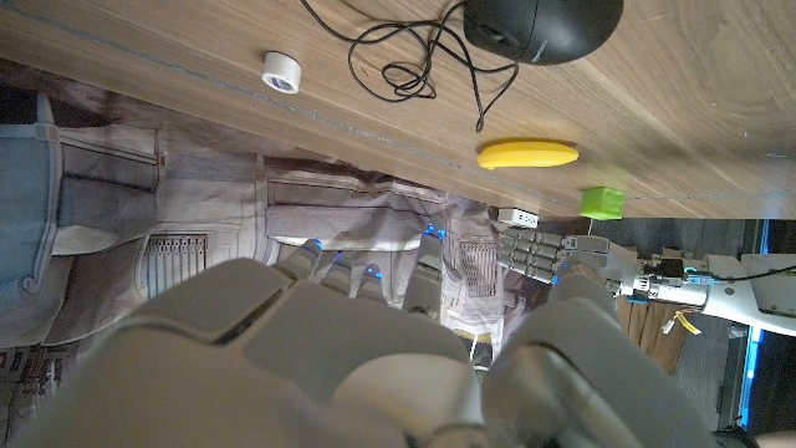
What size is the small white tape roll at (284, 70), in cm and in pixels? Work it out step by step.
True span ≈ 4.3 cm
Edge pixels: (279, 91), (284, 54)
Apparent span = sqrt((284 - 279)^2 + (91 - 54)^2) = 37 px
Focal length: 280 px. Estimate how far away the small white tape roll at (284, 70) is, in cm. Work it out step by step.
Depth = focal length * true span / apparent span = 280 * 4.3 / 37 = 32.5 cm
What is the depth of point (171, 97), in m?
0.53
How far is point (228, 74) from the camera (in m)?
0.39
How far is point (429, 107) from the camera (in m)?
0.38
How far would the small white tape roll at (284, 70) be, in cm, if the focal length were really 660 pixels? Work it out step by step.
Depth = focal length * true span / apparent span = 660 * 4.3 / 37 = 76.7 cm
